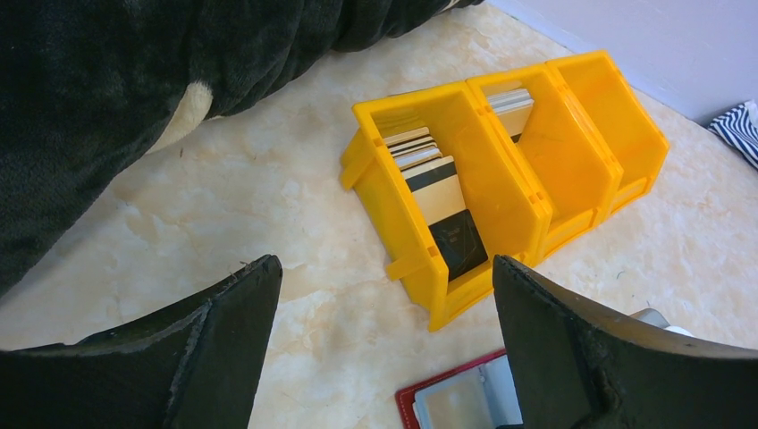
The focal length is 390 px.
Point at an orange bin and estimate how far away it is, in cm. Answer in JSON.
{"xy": [501, 188], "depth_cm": 33.7}
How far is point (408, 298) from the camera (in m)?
0.333
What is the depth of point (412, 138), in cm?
36.3
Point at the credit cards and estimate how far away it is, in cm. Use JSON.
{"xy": [438, 191], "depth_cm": 35.5}
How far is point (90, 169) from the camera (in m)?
0.198
